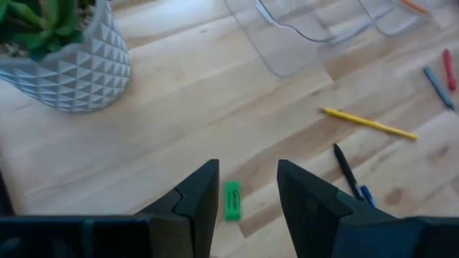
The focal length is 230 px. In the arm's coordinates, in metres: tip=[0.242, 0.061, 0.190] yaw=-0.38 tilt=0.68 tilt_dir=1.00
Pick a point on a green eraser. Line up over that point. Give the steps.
Green eraser: pixel (232, 185)
Going straight down, the gripper lands at: (215, 194)
Gap right in the image: about 0.021 m
Gap up in the image: about 0.012 m
Image right, in the arm's axes = (cos(yaw), sin(yaw)) = (cos(-0.38), sin(-0.38)) = (0.929, -0.371)
Image up, in the arm's axes = (-sin(yaw), cos(yaw)) = (0.371, 0.929)
Move = gap right * image right + gap up * image up = 0.021 * (0.929, -0.371) + 0.012 * (0.371, 0.929) = (0.024, 0.003) m
Target = tip + move = (0.242, 0.061) + (0.024, 0.003) = (0.266, 0.064) m
Distance to move = sqrt(0.024^2 + 0.003^2) = 0.024 m
Lined up before the move (within 0.02 m)? 0.024 >= 0.02, so no
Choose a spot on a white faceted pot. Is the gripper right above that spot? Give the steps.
White faceted pot: pixel (77, 81)
Going straight down, the gripper lands at: (215, 194)
Gap right in the image: about -0.149 m
Gap up in the image: about 0.103 m
Image right, in the arm's axes = (cos(yaw), sin(yaw)) = (cos(-0.38), sin(-0.38)) = (0.929, -0.371)
Image up, in the arm's axes = (-sin(yaw), cos(yaw)) = (0.371, 0.929)
Move = gap right * image right + gap up * image up = -0.149 * (0.929, -0.371) + 0.103 * (0.371, 0.929) = (-0.100, 0.151) m
Target = tip + move = (0.242, 0.061) + (-0.100, 0.151) = (0.142, 0.212) m
Distance to move = sqrt((-0.100)^2 + 0.151^2) = 0.181 m
Lined up (within 0.02 m)? 0.181 >= 0.02, so no
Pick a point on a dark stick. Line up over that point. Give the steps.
Dark stick: pixel (338, 153)
Going straight down, the gripper lands at: (215, 194)
Gap right in the image: about 0.179 m
Gap up in the image: about 0.059 m
Image right, in the arm's axes = (cos(yaw), sin(yaw)) = (cos(-0.38), sin(-0.38)) = (0.929, -0.371)
Image up, in the arm's axes = (-sin(yaw), cos(yaw)) = (0.371, 0.929)
Move = gap right * image right + gap up * image up = 0.179 * (0.929, -0.371) + 0.059 * (0.371, 0.929) = (0.188, -0.012) m
Target = tip + move = (0.242, 0.061) + (0.188, -0.012) = (0.430, 0.049) m
Distance to move = sqrt(0.188^2 + (-0.012)^2) = 0.188 m
Lined up before the move (within 0.02 m)? 0.188 >= 0.02, so no
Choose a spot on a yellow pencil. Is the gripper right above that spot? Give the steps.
Yellow pencil: pixel (332, 112)
Going straight down, the gripper lands at: (215, 194)
Gap right in the image: about 0.177 m
Gap up in the image: about 0.122 m
Image right, in the arm's axes = (cos(yaw), sin(yaw)) = (cos(-0.38), sin(-0.38)) = (0.929, -0.371)
Image up, in the arm's axes = (-sin(yaw), cos(yaw)) = (0.371, 0.929)
Move = gap right * image right + gap up * image up = 0.177 * (0.929, -0.371) + 0.122 * (0.371, 0.929) = (0.210, 0.048) m
Target = tip + move = (0.242, 0.061) + (0.210, 0.048) = (0.452, 0.109) m
Distance to move = sqrt(0.210^2 + 0.048^2) = 0.215 m
Lined up (within 0.02 m)? 0.215 >= 0.02, so no
